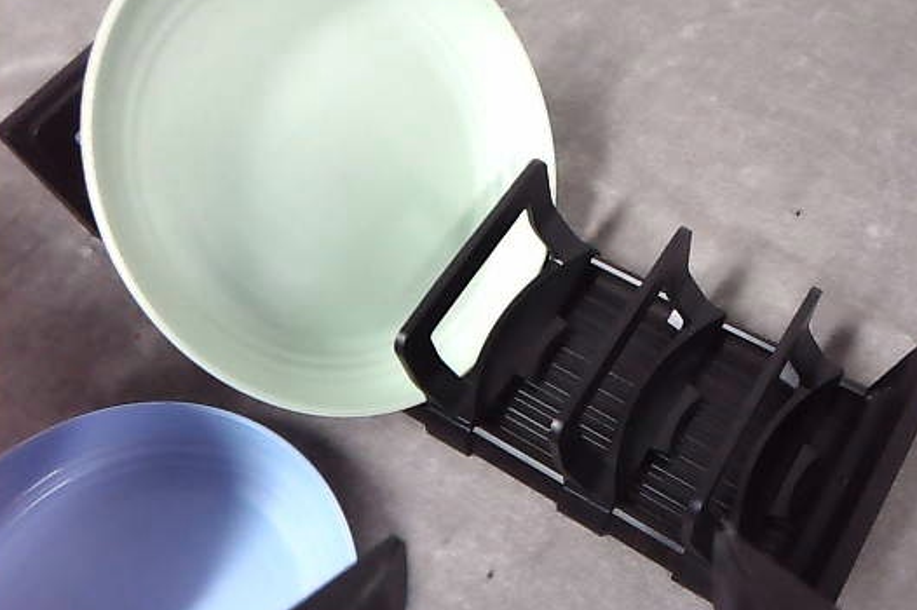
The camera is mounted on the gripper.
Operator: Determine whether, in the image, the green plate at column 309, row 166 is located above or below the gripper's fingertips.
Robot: In the image, the green plate at column 309, row 166 is above the gripper's fingertips.
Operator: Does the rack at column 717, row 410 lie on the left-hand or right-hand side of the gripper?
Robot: Right.
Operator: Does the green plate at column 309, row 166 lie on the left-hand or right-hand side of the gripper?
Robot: Left.
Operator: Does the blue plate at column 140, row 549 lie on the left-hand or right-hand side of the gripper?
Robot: Left.
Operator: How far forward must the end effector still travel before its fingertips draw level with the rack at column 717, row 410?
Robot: That'd be 222 mm.
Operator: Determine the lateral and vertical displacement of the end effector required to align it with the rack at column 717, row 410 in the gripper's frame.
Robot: It's 73 mm right and 73 mm down.
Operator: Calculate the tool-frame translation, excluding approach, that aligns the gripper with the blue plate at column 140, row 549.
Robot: Move 179 mm left and 122 mm down.
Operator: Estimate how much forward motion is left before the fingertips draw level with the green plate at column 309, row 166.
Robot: Around 230 mm forward.
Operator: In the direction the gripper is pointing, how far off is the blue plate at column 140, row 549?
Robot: 185 mm in the pointing direction.
